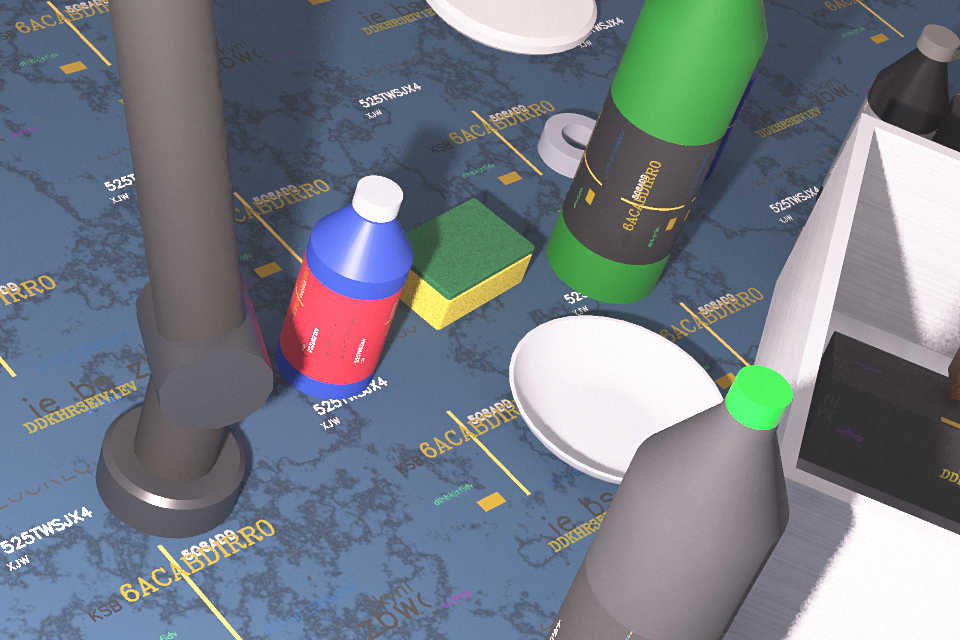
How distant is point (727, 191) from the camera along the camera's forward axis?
1.698 m

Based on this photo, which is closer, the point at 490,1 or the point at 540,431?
the point at 540,431

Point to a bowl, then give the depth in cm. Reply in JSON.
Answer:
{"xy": [603, 390], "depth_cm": 147.8}

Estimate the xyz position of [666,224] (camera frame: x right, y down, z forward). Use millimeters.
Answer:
(135, -69, 1510)

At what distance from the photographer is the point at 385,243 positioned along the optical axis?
4.366 feet

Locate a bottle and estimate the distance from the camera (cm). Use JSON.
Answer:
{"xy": [346, 294], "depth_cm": 133.8}

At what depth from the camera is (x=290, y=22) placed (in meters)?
1.698

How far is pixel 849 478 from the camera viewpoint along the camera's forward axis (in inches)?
58.48

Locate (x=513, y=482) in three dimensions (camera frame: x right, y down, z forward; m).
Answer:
(0.022, 0.108, 1.394)

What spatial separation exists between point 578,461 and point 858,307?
316mm

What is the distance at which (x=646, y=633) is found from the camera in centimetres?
111.6

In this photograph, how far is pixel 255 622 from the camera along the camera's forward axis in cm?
125.1

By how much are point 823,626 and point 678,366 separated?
267 millimetres

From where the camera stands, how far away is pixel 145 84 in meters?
1.044

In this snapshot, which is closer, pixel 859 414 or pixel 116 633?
pixel 116 633

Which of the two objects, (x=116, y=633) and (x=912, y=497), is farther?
(x=912, y=497)

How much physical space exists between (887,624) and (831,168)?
53.5 cm

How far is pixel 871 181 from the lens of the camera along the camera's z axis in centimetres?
154.0

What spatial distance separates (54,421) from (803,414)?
0.467 m
